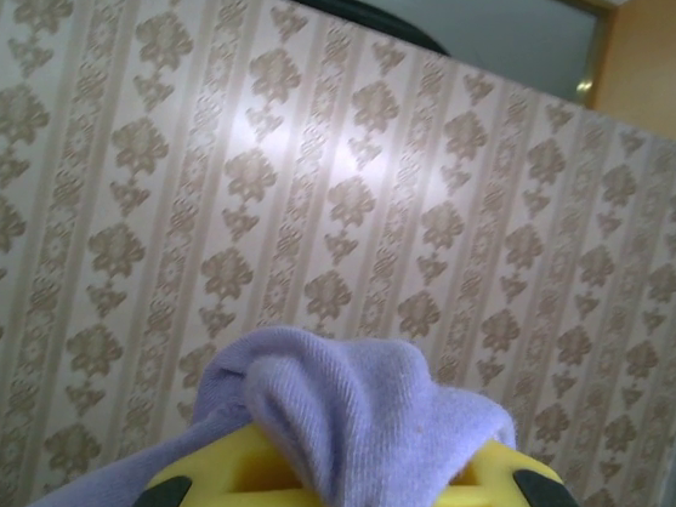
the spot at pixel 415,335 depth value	707 mm
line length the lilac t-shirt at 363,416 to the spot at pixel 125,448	677 mm
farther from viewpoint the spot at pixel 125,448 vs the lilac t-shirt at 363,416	the spot at pixel 125,448
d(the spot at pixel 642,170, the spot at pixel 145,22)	776 mm
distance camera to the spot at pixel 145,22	581 mm
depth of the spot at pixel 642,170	761 mm
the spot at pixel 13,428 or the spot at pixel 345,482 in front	the spot at pixel 345,482
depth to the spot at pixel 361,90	647 mm
